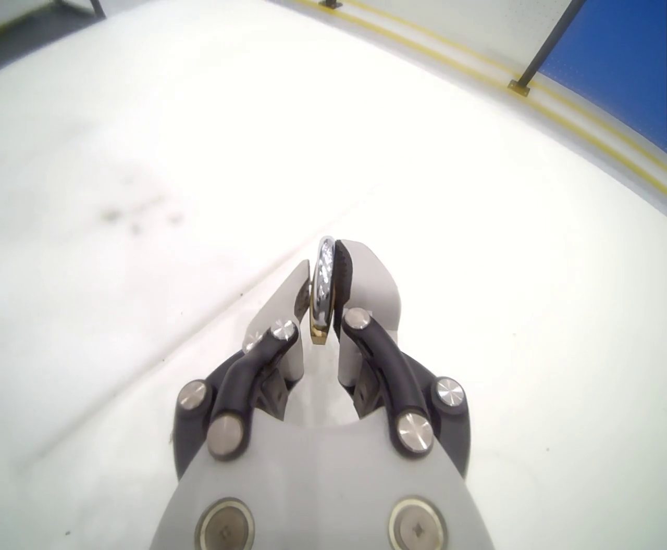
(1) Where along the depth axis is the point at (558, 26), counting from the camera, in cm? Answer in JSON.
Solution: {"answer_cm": 116.5}
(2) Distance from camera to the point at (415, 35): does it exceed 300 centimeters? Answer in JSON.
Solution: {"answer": false}
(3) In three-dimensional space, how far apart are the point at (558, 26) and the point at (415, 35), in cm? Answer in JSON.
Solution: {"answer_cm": 81.7}
